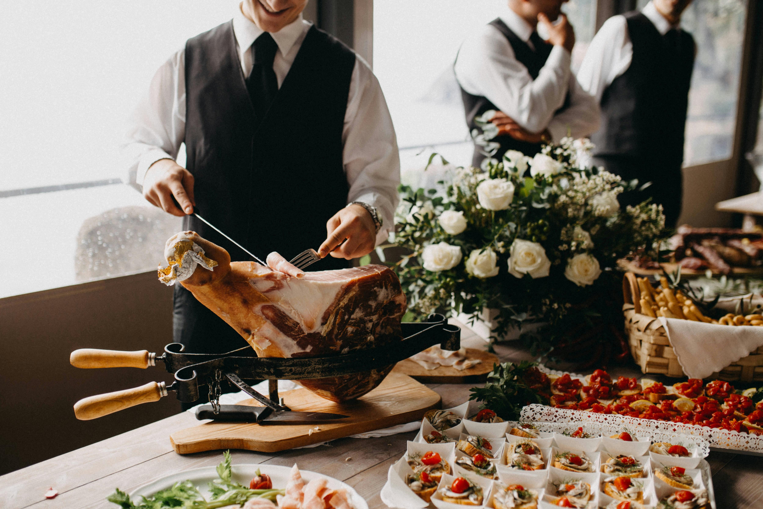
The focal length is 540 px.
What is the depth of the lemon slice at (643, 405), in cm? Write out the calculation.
Edge pixels: (629, 404), (654, 404)
True span ≈ 6.0 cm
Span in pixels = 654 − 629 = 25 px
Distance = focal length × true span ÷ span in pixels = 540 × 6.0 ÷ 25 = 129.6 cm
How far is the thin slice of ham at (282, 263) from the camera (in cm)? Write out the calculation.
Edge pixels: (268, 254), (300, 278)
True span ≈ 8.9 cm
Span in pixels = √((300 − 268)² + (278 − 254)²) = 40 px
Distance = focal length × true span ÷ span in pixels = 540 × 8.9 ÷ 40 = 120.2 cm
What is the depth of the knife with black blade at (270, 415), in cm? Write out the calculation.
Edge pixels: (196, 409), (345, 418)
True span ≈ 33.7 cm
Span in pixels = √((345 − 196)² + (418 − 409)²) = 149 px
Distance = focal length × true span ÷ span in pixels = 540 × 33.7 ÷ 149 = 122.1 cm
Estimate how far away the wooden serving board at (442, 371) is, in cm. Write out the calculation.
Edge pixels: (396, 365), (499, 363)
True span ≈ 29.1 cm
Span in pixels = √((499 − 396)² + (365 − 363)²) = 103 px
Distance = focal length × true span ÷ span in pixels = 540 × 29.1 ÷ 103 = 152.6 cm
